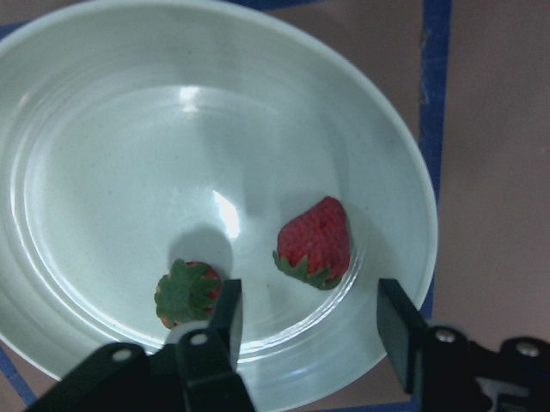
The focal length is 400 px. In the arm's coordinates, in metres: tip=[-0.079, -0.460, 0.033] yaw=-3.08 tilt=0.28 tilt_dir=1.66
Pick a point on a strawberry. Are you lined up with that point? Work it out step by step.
Strawberry: pixel (312, 253)
Spot straight below the gripper: (307, 260)
Offset right in the picture: about 0.000 m
Offset up in the picture: about 0.023 m
Picture right, in the arm's axes = (cos(yaw), sin(yaw)) = (cos(-3.08), sin(-3.08)) = (-0.998, -0.062)
Picture up, in the arm's axes = (-sin(yaw), cos(yaw)) = (0.062, -0.998)
Move = offset right * picture right + offset up * picture up = 0.000 * (-0.998, -0.062) + 0.023 * (0.062, -0.998) = (0.001, -0.023) m
Target = tip + move = (-0.079, -0.460) + (0.001, -0.023) = (-0.078, -0.483) m
Length of the move = sqrt(0.001^2 + (-0.023)^2) = 0.023 m
Lined up (within 0.02 m)? 0.023 >= 0.02, so no
